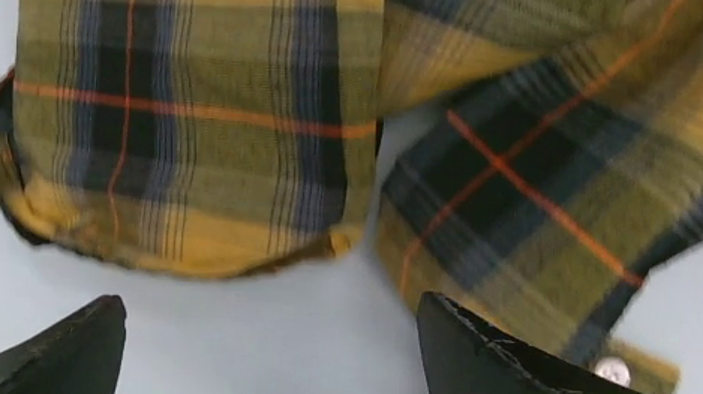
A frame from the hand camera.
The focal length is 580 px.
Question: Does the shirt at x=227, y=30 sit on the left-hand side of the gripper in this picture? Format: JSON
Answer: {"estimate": true}

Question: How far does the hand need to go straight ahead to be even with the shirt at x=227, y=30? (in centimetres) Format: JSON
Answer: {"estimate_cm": 10.3}

